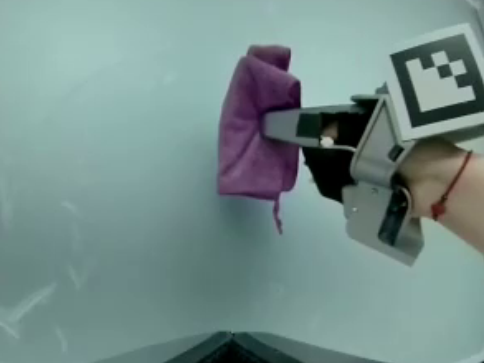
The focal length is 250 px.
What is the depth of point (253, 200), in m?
0.305
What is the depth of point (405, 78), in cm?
12.1
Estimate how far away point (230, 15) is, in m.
0.302
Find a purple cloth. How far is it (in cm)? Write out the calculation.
Location: (258, 167)
Edges: (257, 198), (261, 46)
Size in the image = sqrt((261 - 257)^2 + (198 - 46)^2) = 152 px
Actual size: about 14.1 cm
Depth = focal length * actual size / size in the image = 250 * 14.1 / 152 = 23.2 cm
